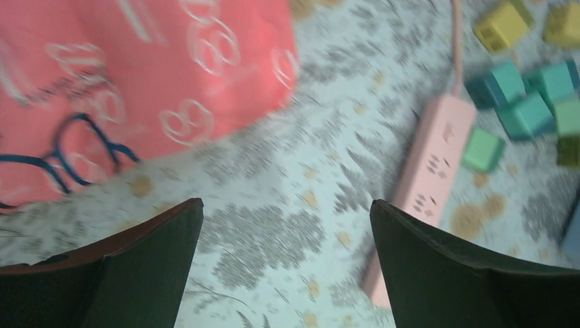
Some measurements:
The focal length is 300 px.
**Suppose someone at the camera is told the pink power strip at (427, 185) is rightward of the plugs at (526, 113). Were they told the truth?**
No

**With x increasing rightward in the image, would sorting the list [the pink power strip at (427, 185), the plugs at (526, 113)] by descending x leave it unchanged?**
No

